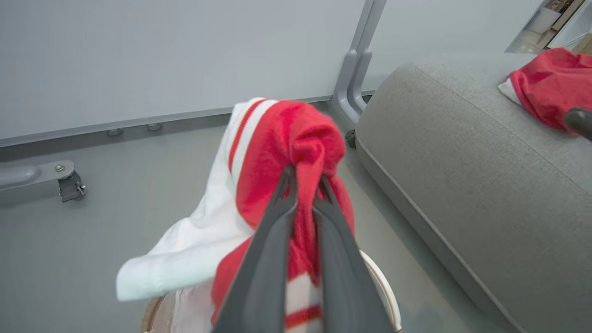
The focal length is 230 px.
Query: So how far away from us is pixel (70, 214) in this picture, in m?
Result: 0.436
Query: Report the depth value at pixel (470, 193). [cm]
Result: 37.0
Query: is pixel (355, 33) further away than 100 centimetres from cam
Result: No
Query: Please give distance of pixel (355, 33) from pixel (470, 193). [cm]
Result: 51.8
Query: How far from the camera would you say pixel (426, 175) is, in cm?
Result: 43.2
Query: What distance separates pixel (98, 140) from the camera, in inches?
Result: 22.3
